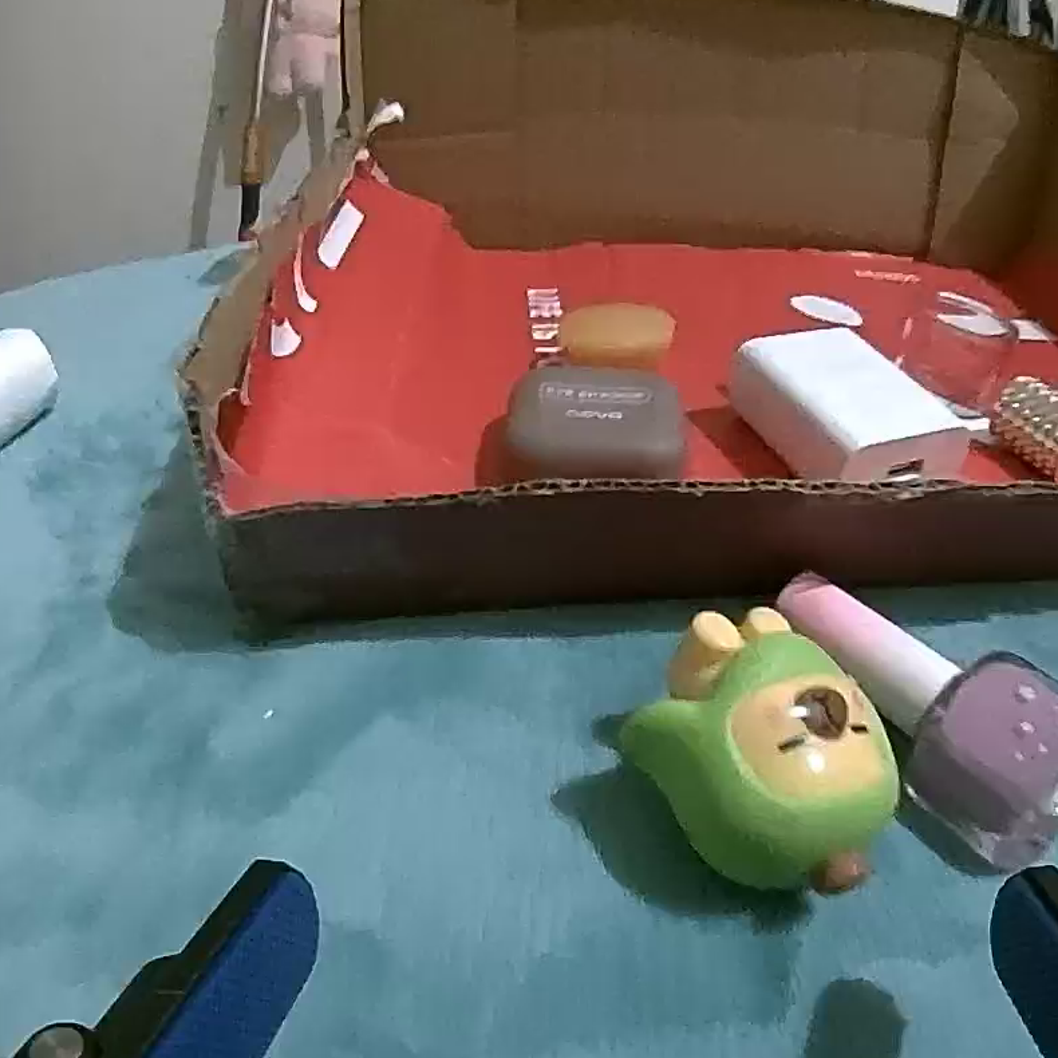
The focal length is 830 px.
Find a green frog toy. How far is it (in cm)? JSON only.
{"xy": [772, 757], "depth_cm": 12.3}
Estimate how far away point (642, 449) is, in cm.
20.3
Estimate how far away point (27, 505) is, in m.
0.203
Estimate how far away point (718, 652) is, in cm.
13.8
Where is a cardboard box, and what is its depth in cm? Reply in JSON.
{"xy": [563, 105], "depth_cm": 31.3}
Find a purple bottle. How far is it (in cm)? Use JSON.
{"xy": [1009, 745], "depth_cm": 14.3}
